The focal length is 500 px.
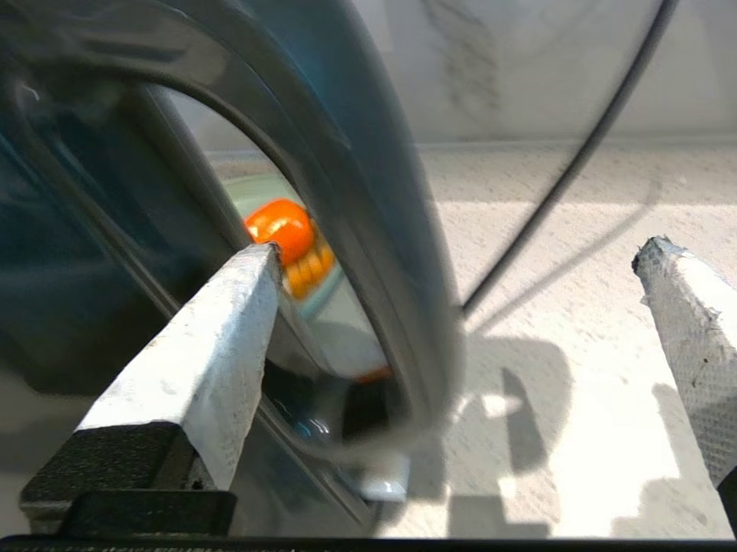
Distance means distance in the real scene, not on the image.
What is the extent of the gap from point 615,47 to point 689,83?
0.047 m

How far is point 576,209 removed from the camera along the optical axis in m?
0.341

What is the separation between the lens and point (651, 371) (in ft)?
0.827

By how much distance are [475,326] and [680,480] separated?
13.6 centimetres

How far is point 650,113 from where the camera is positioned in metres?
0.284

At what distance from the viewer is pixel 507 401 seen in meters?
0.266

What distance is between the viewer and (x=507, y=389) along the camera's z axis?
10.65 inches

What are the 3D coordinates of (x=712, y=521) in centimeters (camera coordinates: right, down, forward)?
(14.7, 10.6, 19.7)

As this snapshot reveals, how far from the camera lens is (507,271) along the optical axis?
33.1 cm

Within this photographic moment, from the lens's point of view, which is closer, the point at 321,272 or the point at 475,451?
the point at 475,451

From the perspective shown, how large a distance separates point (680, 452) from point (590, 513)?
0.174 ft

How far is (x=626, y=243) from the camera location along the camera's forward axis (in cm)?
31.4

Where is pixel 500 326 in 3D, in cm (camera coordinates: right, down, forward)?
(8.2, 3.2, 30.2)

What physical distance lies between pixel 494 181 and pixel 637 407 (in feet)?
0.681

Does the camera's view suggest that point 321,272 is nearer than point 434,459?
No

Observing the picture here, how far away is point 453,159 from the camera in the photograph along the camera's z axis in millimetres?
398

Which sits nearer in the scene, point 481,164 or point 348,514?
point 348,514

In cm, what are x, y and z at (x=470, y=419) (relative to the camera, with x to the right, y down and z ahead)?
(5.5, 7.8, 26.4)

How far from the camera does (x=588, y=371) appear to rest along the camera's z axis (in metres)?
0.263

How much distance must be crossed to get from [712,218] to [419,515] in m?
0.256

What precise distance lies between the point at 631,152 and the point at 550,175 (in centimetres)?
5.8
